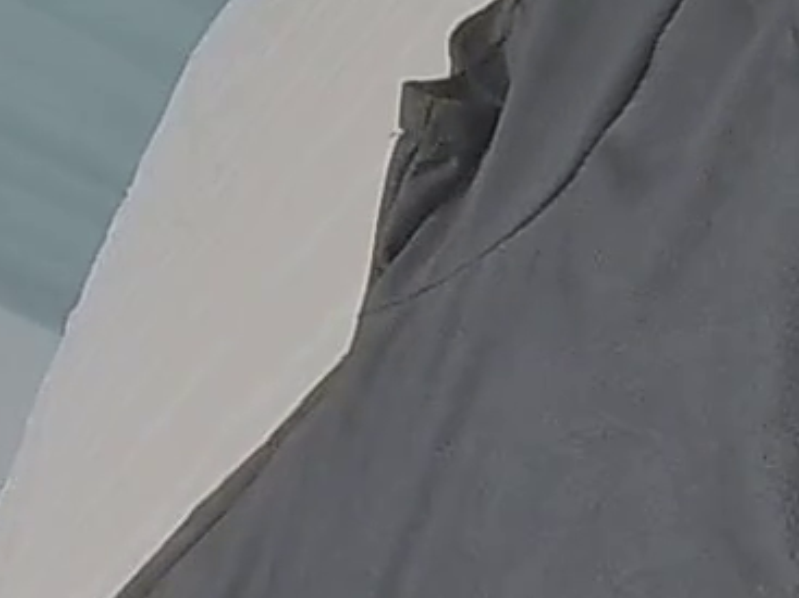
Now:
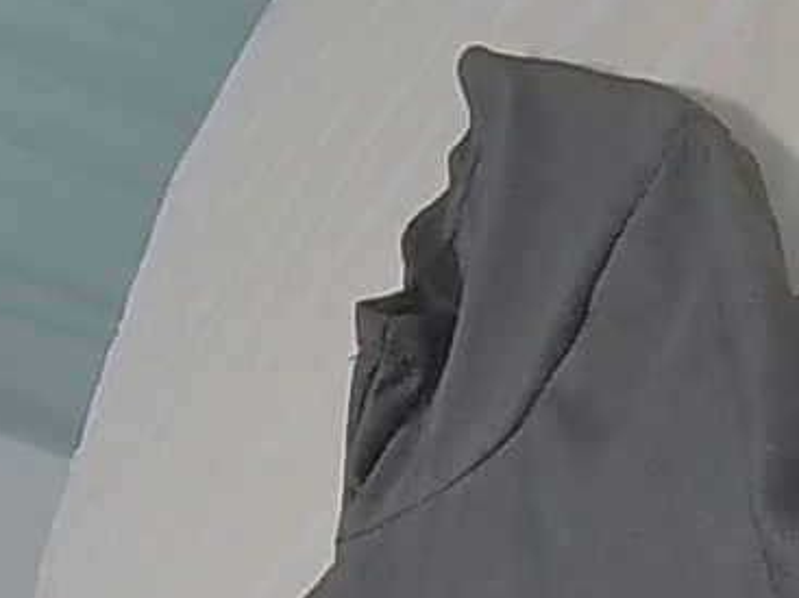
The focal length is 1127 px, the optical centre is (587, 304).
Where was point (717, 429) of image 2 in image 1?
[777, 148]
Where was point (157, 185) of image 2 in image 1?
[175, 62]
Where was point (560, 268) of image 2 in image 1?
[618, 36]
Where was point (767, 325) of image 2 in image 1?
out of view
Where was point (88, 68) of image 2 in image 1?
out of view
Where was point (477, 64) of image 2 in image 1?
out of view
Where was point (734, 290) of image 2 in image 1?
out of view
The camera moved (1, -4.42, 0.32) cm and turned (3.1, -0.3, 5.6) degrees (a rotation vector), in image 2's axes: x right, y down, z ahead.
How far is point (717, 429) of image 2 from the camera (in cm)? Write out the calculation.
Same point in image 1: (777, 148)
Lens distortion: small
Without the rotation = (777, 148) rotated by (-3.1, 0.3, -5.6) degrees = (769, 192)
Shift in y = 192 - 429 = -237 px
Pixels from centre = 192 - 304 = -112 px
Depth = (focal length * move down - pixels from centre * move ahead) / shift = (1127 * (-4.42) - (-112) * 0.32) / (-237) = (-4981.34 - (-35.84)) / (-237) = -4945.5 / (-237) = 20.9 cm
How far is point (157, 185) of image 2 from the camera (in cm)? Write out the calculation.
Same point in image 1: (175, 62)
Lens distortion: too large to triangulate
Depth: about 200.1 cm
